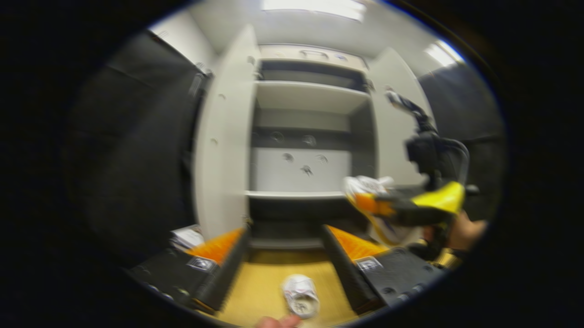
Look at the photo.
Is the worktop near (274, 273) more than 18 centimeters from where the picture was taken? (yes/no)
Yes.

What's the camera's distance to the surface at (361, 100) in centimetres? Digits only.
50.5

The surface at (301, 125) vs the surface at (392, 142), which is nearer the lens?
surface at (392, 142)

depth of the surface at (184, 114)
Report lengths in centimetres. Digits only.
72.6

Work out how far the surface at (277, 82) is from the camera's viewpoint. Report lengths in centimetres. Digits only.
45.2

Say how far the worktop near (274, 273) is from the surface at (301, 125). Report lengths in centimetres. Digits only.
73.8

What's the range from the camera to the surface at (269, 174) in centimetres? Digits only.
70.2

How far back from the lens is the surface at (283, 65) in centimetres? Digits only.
48.6

